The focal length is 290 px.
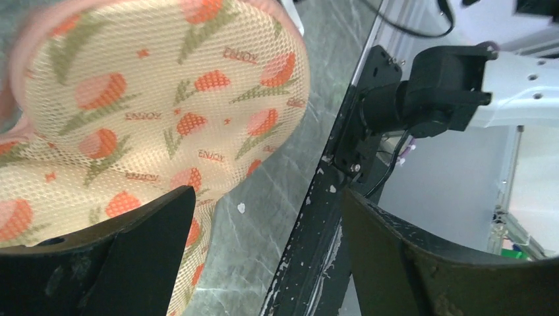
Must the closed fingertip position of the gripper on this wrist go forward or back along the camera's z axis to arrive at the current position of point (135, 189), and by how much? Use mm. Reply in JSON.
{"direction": "forward", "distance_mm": 56}

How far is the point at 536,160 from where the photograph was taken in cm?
66.1

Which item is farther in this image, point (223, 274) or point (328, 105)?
point (328, 105)

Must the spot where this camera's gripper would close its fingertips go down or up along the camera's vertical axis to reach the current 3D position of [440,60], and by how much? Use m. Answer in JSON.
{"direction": "up", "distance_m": 0.119}

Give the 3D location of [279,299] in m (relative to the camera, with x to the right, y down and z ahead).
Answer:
(0.001, 0.161, 0.326)

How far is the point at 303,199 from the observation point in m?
0.349

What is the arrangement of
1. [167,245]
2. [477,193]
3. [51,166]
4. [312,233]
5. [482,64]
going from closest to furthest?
[167,245] → [51,166] → [482,64] → [312,233] → [477,193]

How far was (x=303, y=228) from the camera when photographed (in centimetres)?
34.7

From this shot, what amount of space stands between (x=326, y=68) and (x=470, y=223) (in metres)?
0.453

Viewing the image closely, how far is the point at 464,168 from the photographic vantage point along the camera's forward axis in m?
0.560

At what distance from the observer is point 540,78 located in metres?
0.253

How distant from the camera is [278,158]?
33.2 centimetres

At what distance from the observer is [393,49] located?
1.471 ft

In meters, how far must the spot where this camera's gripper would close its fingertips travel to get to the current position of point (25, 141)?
0.154

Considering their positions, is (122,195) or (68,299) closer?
(68,299)

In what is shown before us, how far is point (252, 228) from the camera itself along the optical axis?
31.1cm

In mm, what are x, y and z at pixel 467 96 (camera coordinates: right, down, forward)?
(181, -61, 270)

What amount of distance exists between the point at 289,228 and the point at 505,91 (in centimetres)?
25.6

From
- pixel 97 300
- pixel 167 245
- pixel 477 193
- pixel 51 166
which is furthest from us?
pixel 477 193

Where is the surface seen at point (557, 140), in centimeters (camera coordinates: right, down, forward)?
(63.7, -4.4, 64.4)

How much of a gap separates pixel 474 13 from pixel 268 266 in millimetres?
570

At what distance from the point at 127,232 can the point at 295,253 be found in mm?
278

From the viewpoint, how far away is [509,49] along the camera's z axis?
54.1 cm

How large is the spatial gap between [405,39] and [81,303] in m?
0.527

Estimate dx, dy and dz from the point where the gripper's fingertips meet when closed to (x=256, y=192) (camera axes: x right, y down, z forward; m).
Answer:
(-0.018, 0.019, 0.166)

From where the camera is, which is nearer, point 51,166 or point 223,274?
point 51,166

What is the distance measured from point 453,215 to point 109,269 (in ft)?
1.960
